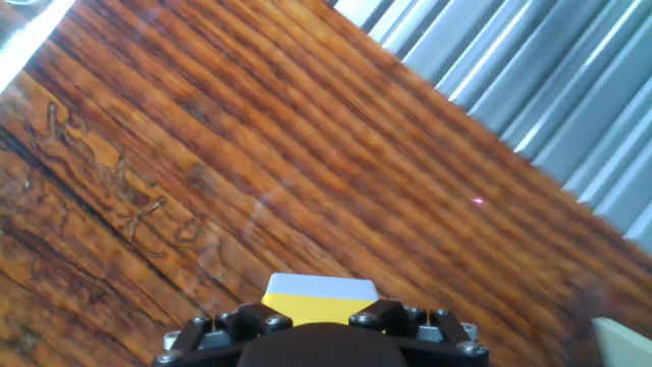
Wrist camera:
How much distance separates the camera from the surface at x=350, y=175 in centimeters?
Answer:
Looks like 43.5 cm.
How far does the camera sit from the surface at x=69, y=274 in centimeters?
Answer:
The depth is 42.8 cm.
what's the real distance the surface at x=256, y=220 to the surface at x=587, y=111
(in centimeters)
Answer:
Best guess: 33.3 cm.
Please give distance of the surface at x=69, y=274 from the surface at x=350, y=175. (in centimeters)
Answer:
27.6 cm
